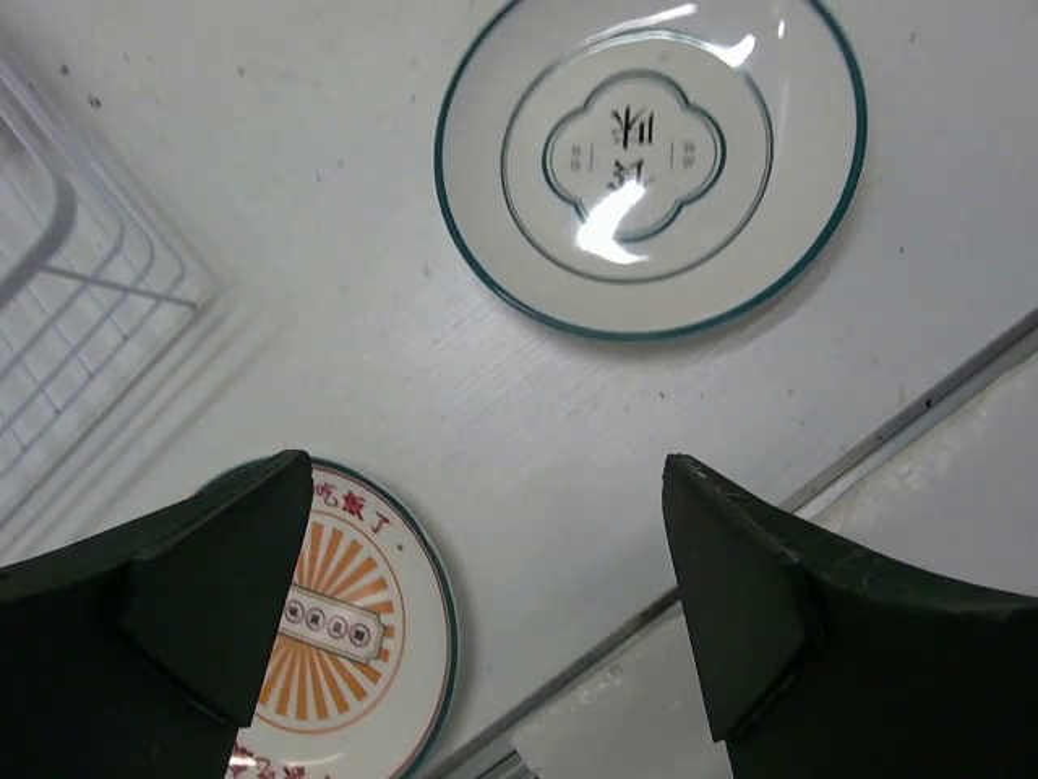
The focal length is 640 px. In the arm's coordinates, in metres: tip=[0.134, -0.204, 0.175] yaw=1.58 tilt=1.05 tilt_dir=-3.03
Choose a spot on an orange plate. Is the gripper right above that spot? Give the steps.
Orange plate: at (349, 624)
Spot straight below the gripper: (560, 482)
Gap right in the image ≈ -0.110 m
Gap up in the image ≈ -0.072 m
Image right, in the arm's axes = (cos(yaw), sin(yaw)) = (cos(1.58), sin(1.58)) = (-0.009, 1.000)
Image up, in the arm's axes = (-sin(yaw), cos(yaw)) = (-1.000, -0.009)
Move = gap right · image right + gap up · image up = -0.110 · (-0.009, 1.000) + (-0.072) · (-1.000, -0.009) = (0.073, -0.109) m
Target = tip + move = (0.134, -0.204) + (0.073, -0.109) = (0.207, -0.313) m
Distance to move = √(0.073² + (-0.109)²) = 0.131 m
Lined up (within 0.02 m)? 0.131 ≥ 0.02, so no
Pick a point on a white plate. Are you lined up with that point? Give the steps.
White plate: at (649, 163)
Spot straight below the gripper: (560, 482)
Gap right in the image ≈ 0.047 m
Gap up in the image ≈ 0.157 m
Image right, in the arm's axes = (cos(yaw), sin(yaw)) = (cos(1.58), sin(1.58)) = (-0.009, 1.000)
Image up, in the arm's axes = (-sin(yaw), cos(yaw)) = (-1.000, -0.009)
Move = gap right · image right + gap up · image up = 0.047 · (-0.009, 1.000) + 0.157 · (-1.000, -0.009) = (-0.157, 0.046) m
Target = tip + move = (0.134, -0.204) + (-0.157, 0.046) = (-0.023, -0.158) m
Distance to move = √((-0.157)² + 0.046²) = 0.164 m
Lined up (within 0.02 m)? 0.164 ≥ 0.02, so no
